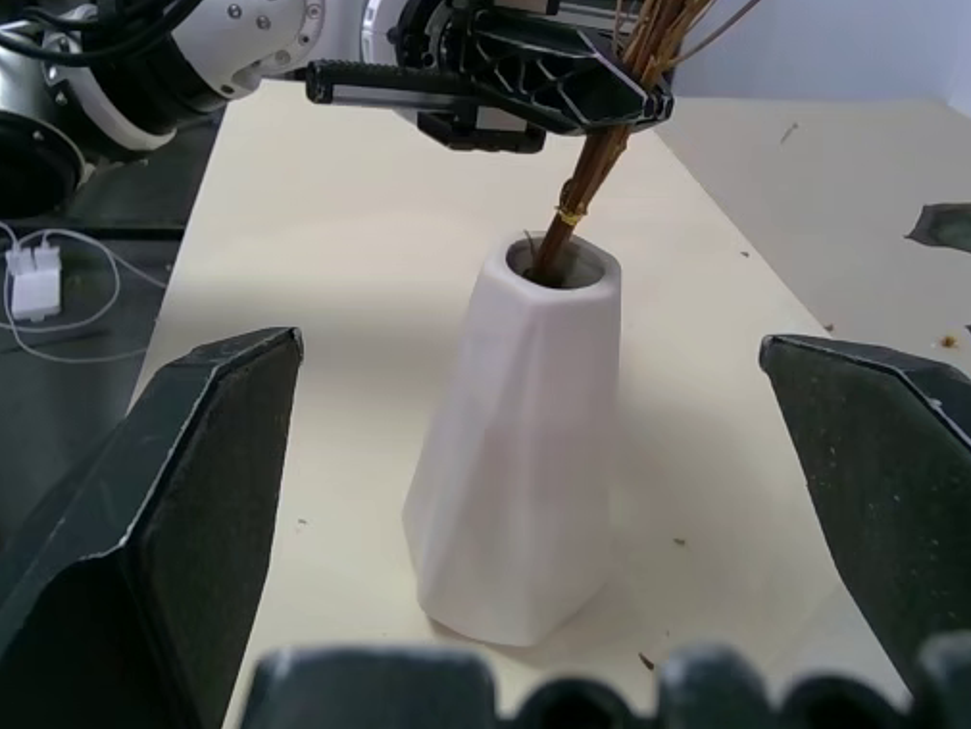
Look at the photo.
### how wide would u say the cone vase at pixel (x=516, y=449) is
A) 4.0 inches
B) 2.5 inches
B

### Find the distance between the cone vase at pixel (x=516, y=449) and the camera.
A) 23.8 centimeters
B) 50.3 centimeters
A

